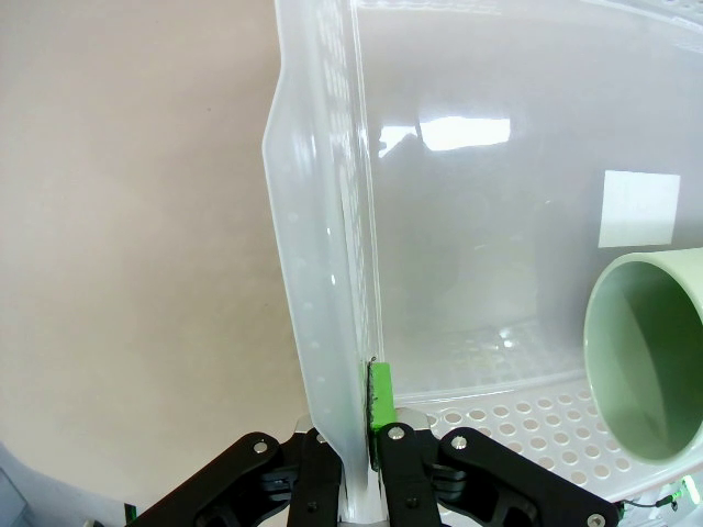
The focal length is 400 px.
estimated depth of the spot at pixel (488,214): 16.5 centimeters
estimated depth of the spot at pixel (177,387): 22.2 centimeters
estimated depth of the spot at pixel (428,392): 20.9 centimeters
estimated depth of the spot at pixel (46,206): 18.2 centimeters
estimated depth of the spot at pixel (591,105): 14.0 centimeters
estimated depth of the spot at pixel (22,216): 18.6 centimeters
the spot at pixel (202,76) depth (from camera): 15.1 centimeters
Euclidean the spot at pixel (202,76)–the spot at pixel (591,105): 16.9 centimeters
